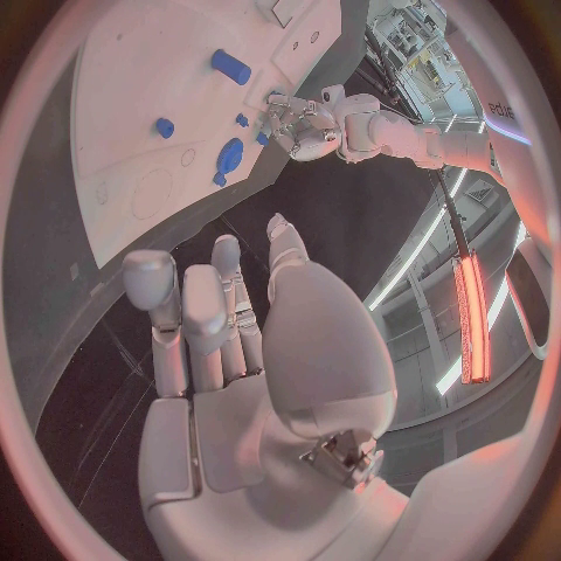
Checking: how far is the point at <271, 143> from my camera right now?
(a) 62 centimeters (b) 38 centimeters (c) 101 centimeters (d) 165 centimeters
b

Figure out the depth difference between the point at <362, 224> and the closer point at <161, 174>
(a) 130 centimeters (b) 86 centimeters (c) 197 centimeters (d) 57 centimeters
b

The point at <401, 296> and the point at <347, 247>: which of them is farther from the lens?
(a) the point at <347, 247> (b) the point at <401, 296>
b

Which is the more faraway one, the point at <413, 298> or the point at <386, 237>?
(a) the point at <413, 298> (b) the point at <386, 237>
a

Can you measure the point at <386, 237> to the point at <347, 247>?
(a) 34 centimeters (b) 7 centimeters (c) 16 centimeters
a

